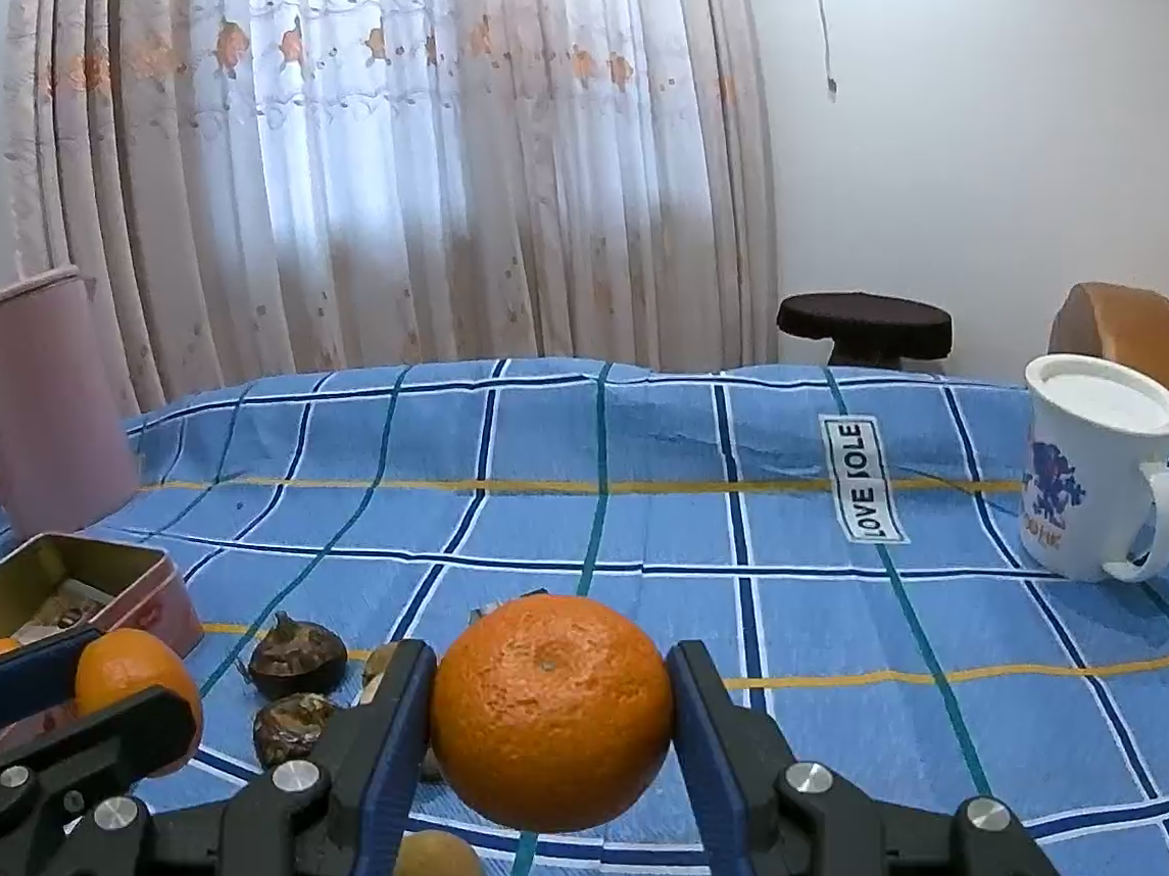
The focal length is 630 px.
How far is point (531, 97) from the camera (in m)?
1.336
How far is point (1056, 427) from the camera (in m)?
0.225
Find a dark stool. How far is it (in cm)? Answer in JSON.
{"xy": [876, 332], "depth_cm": 168.6}
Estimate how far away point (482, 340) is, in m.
1.474
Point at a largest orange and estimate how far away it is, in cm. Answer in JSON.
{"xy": [552, 710], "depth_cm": 9.7}
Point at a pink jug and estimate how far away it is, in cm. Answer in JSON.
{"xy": [59, 451], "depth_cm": 39.8}
